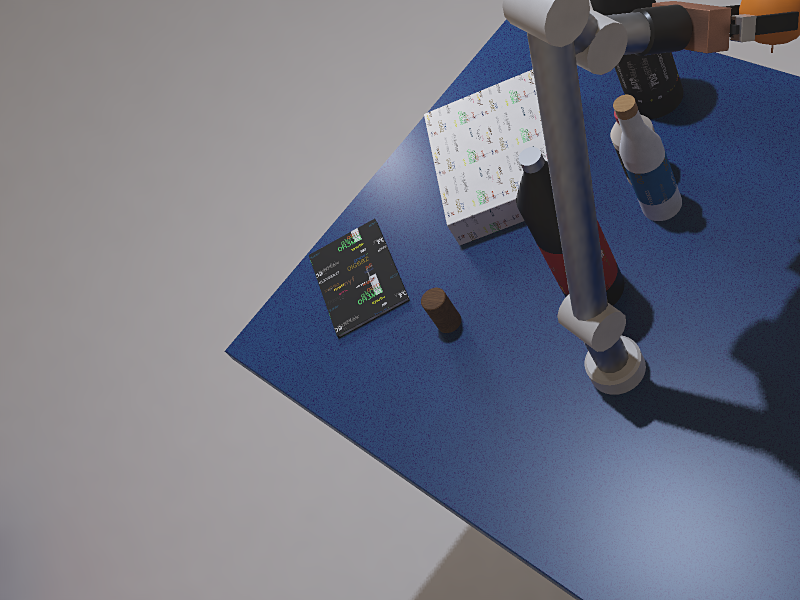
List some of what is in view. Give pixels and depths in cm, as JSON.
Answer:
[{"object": "cylinder", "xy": [441, 310], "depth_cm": 171.0}, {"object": "box", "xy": [484, 155], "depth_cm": 184.8}]

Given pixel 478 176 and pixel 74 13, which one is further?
pixel 74 13

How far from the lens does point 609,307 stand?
1471mm

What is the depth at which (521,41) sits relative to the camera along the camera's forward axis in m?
2.042

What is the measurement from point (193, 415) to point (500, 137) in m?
1.566

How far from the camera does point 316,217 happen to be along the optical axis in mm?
3347

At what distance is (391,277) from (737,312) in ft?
1.809

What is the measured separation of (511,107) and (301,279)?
0.451 metres

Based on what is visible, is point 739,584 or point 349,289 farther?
point 349,289

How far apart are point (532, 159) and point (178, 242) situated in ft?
7.354

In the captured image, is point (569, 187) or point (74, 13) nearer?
point (569, 187)

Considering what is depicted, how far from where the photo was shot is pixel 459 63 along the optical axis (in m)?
3.459

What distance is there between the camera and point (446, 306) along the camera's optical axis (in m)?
1.713

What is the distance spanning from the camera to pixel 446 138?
1904mm

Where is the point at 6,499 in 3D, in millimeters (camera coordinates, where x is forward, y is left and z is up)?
(3231, 1103, -559)

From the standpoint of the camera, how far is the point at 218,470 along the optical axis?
117.45 inches

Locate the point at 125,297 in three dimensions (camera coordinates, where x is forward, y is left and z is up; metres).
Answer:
(3.491, 0.831, 0.008)

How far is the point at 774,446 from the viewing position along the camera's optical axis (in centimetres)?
145.3
